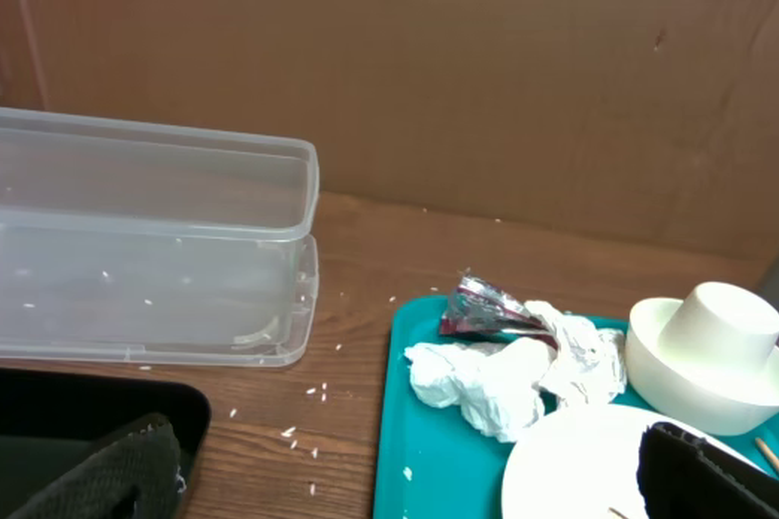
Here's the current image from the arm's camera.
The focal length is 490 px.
[INFO] sideways alignment to the small bowl located at column 723, row 404 (mm): 203 right
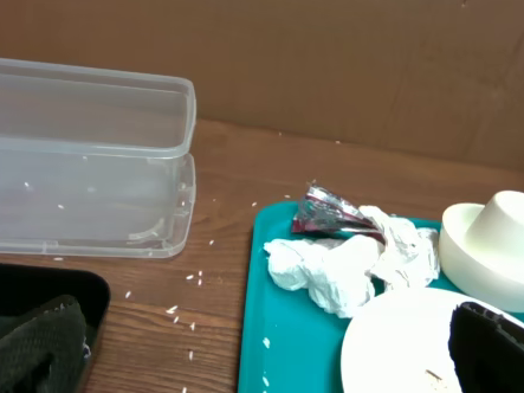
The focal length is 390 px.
[INFO] sideways alignment to the small bowl located at column 516, row 288 (mm): 204 right
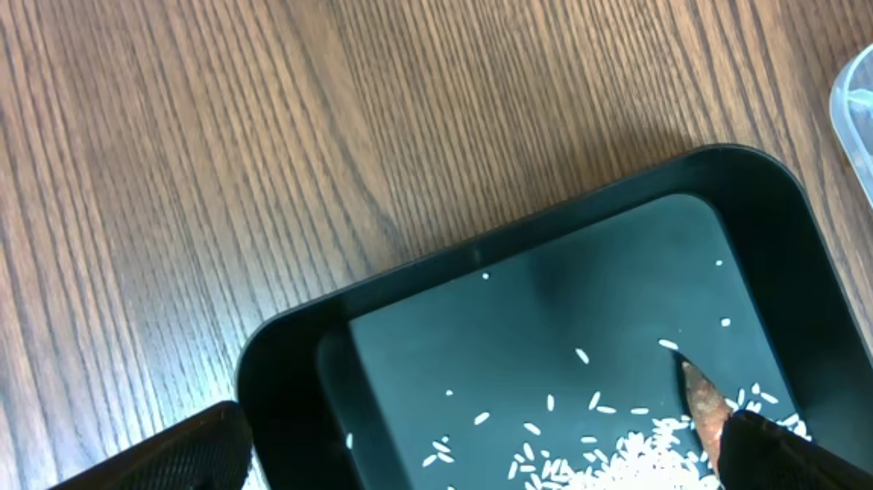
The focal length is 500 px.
[INFO] sideways alignment to the black tray located at column 726, row 184 (mm): 82 right
